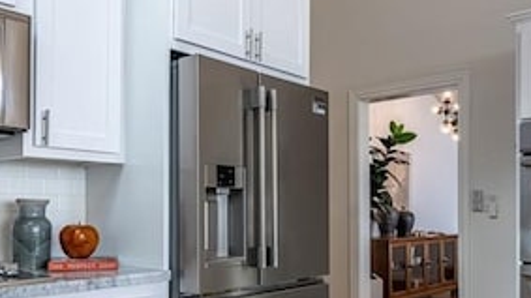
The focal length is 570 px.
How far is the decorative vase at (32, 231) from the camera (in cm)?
238.1
